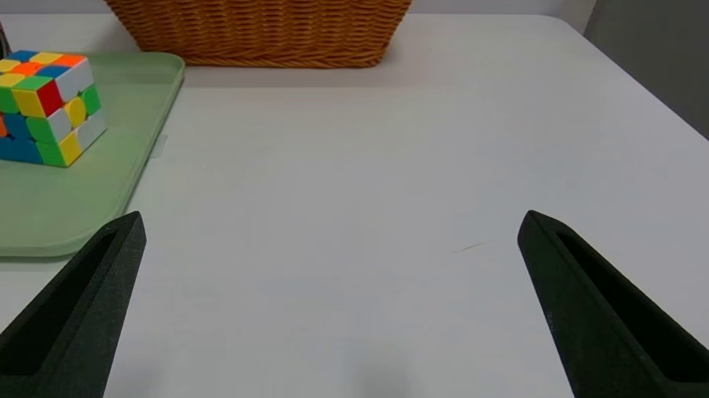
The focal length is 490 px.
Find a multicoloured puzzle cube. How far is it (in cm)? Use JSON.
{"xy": [31, 93], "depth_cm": 28.6}
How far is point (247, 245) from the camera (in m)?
0.267
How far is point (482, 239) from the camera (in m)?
0.271
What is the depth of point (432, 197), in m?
0.299
